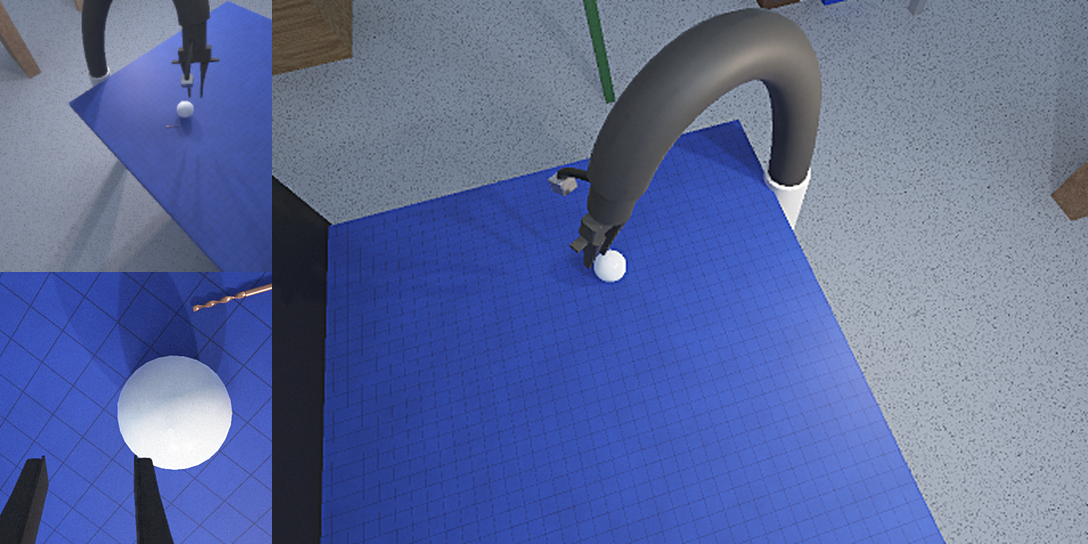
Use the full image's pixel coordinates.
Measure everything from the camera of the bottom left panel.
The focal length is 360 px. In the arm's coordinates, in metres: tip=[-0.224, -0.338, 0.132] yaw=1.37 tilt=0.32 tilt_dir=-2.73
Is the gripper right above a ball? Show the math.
Ball: pixel (174, 412)
Where the gripper would land: (118, 420)
Offset right in the picture ~ 0.026 m
Offset up in the picture ~ 0.010 m
Picture right, in the arm's axes = (cos(yaw), sin(yaw)) = (cos(1.37), sin(1.37)) = (0.199, 0.980)
Picture up, in the arm's axes = (-sin(yaw), cos(yaw)) = (-0.980, 0.199)
Move = offset right * picture right + offset up * picture up = 0.026 * (0.199, 0.980) + 0.010 * (-0.980, 0.199) = (-0.005, 0.027) m
New position = tip + move = (-0.224, -0.338) + (-0.005, 0.027) = (-0.229, -0.311) m
Distance to move = sqrt((-0.005)**2 + 0.027**2) = 0.027 m
Lined up (within 0.02 m)? 0.027 >= 0.02, so no
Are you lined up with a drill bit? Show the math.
Drill bit: pixel (245, 293)
Where the gripper would land: (118, 420)
Offset right in the picture ~ 0.059 m
Offset up in the picture ~ 0.060 m
Picture right, in the arm's axes = (cos(yaw), sin(yaw)) = (cos(1.37), sin(1.37)) = (0.199, 0.980)
Picture up, in the arm's axes = (-sin(yaw), cos(yaw)) = (-0.980, 0.199)
Move = offset right * picture right + offset up * picture up = 0.059 * (0.199, 0.980) + 0.060 * (-0.980, 0.199) = (-0.047, 0.070) m
New position = tip + move = (-0.224, -0.338) + (-0.047, 0.070) = (-0.271, -0.268) m
Distance to move = sqrt((-0.047)**2 + 0.070**2) = 0.084 m
Lined up (within 0.02 m)? 0.084 >= 0.02, so no
